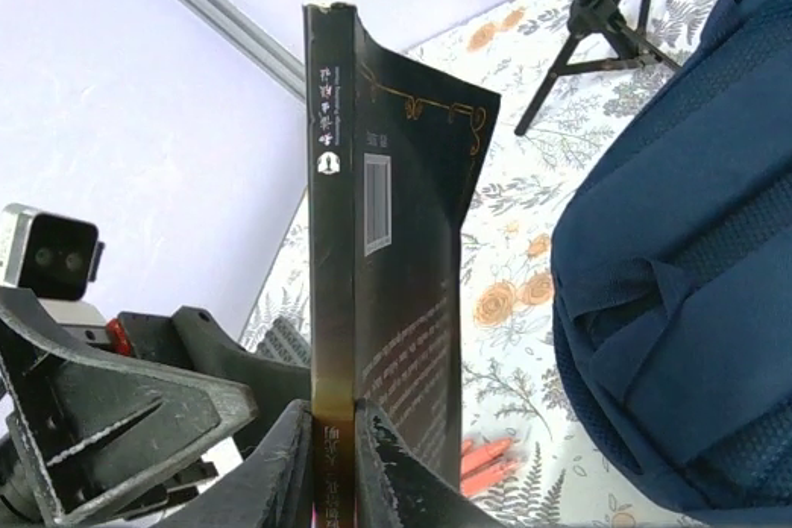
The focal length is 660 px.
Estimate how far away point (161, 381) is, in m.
0.234
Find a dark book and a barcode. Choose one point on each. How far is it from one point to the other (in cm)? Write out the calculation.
Dark book: at (399, 119), depth ~ 16.0 cm
Barcode: at (377, 205), depth ~ 15.0 cm
Difference in the image plane ~ 2.4 cm
Depth difference = 16.0 - 15.0 = 1.0 cm
Total distance = sqrt(difference in the image plane**2 + depth difference**2) = sqrt(2.4**2 + 1.0**2) = 2.6 cm
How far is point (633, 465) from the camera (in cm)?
29.8
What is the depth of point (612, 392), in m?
0.314
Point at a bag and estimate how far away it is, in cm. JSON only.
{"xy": [766, 229], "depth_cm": 29.7}
